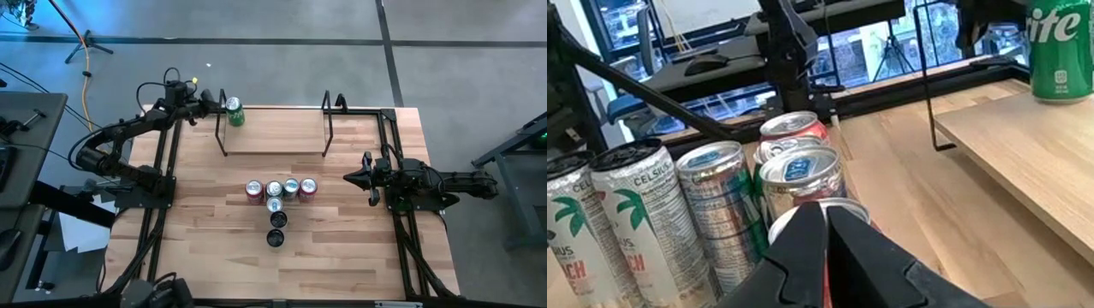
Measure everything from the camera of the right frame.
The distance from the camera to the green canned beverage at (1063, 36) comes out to 467 mm.
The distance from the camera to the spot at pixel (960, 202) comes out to 457 mm.
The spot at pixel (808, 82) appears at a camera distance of 745 mm.
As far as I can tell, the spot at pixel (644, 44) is 3306 mm from the camera.
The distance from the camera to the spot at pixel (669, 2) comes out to 3362 mm.
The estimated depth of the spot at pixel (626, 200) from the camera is 297 mm.
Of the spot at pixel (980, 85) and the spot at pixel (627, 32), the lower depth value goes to the spot at pixel (980, 85).
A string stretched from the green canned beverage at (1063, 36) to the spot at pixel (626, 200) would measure 447 mm.
